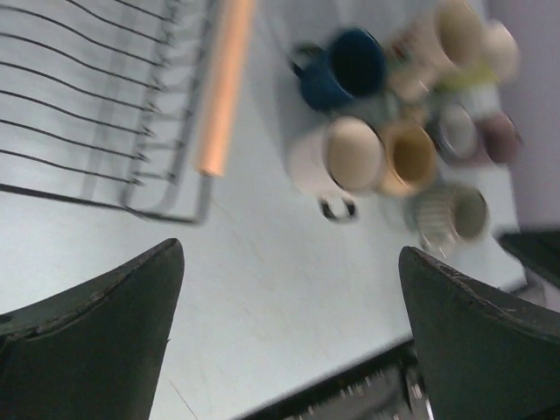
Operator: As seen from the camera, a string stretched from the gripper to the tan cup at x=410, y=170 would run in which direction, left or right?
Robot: Right.
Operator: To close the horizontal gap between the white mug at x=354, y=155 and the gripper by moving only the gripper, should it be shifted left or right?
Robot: Right.
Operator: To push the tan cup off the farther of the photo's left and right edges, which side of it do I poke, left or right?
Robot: Right.
